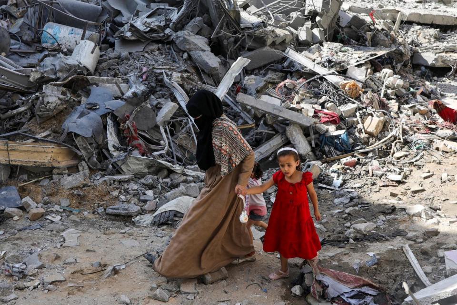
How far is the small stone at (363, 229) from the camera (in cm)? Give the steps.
Opposite edges: (350, 228), (376, 225)
Physical size ≈ 30.1 cm
Apparent size = √((376 − 350)² + (228 − 225)²) = 26 px
Focal length ≈ 400 px
Distance from the camera = focal length × physical size / apparent size = 400 × 30.1 / 26 = 463.1 cm
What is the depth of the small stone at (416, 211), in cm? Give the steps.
Opposite edges: (406, 207), (424, 209)
Physical size ≈ 23.0 cm
Apparent size = √((424 − 406)² + (209 − 207)²) = 18 px
Distance from the camera = focal length × physical size / apparent size = 400 × 23.0 / 18 = 511.1 cm
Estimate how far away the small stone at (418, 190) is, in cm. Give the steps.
Opposite edges: (410, 191), (425, 188)
Physical size ≈ 22.4 cm
Apparent size = √((425 − 410)² + (191 − 188)²) = 15 px
Distance from the camera = focal length × physical size / apparent size = 400 × 22.4 / 15 = 597.3 cm
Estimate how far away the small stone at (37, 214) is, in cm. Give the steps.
Opposite edges: (27, 213), (44, 213)
Physical size ≈ 20.7 cm
Apparent size = 44 − 27 = 17 px
Distance from the camera = focal length × physical size / apparent size = 400 × 20.7 / 17 = 487.1 cm
